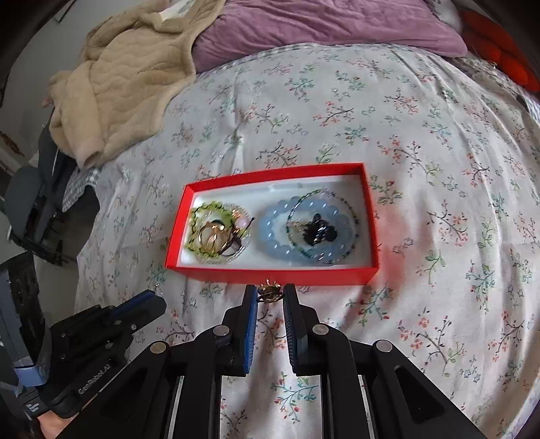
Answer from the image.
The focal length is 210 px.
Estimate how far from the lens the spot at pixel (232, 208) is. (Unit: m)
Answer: 0.198
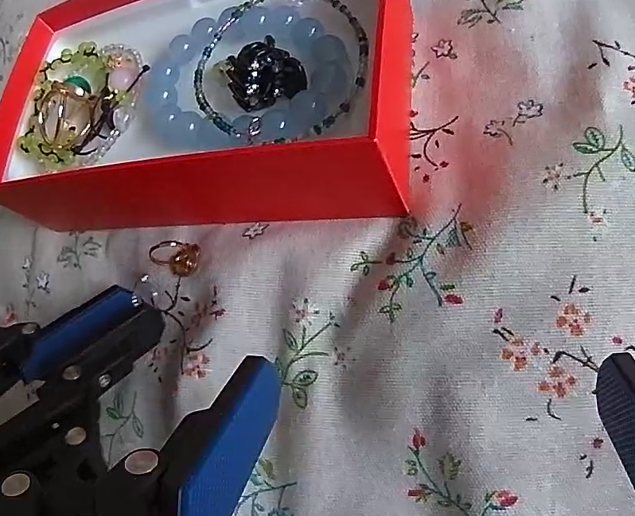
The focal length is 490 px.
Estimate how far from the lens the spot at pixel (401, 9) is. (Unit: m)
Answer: 0.154
